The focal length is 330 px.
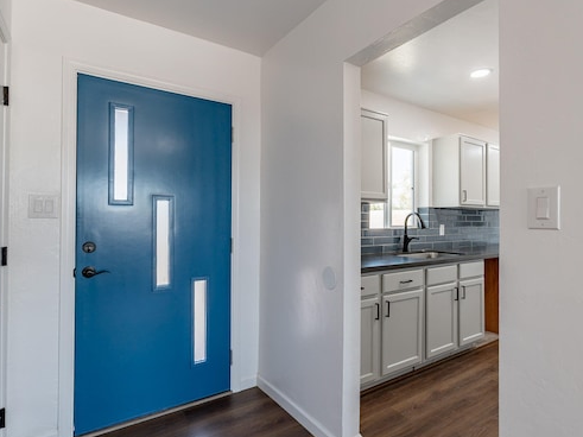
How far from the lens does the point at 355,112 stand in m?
1.81

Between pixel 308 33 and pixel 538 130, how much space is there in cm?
155

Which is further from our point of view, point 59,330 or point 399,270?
point 399,270

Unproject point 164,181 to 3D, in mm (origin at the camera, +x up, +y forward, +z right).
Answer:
(241, 2202, -819)

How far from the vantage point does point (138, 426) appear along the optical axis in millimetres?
2033

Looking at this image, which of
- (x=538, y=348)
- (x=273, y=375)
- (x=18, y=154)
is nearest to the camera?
(x=538, y=348)

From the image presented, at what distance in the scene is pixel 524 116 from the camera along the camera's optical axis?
1.02 m

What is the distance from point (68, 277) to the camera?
192cm

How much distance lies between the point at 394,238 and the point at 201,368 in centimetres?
216

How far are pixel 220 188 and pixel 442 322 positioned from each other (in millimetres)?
2136

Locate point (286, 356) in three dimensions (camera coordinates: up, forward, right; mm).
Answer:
(-936, 2219, -25)

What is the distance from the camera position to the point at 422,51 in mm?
2391

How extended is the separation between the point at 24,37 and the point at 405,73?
8.42ft

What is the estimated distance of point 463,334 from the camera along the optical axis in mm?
2913

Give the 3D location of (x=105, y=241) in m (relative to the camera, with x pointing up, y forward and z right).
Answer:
(-0.14, 2.04, -1.11)

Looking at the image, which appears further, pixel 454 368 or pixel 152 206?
pixel 454 368

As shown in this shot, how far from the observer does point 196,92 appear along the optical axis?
2321mm

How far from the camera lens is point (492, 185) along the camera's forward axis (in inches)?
147

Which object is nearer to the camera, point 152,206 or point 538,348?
point 538,348

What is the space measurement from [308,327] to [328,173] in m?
0.94

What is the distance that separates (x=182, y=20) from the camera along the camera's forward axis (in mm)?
2148

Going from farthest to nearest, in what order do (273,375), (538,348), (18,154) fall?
(273,375)
(18,154)
(538,348)

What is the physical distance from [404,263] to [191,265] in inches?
60.9
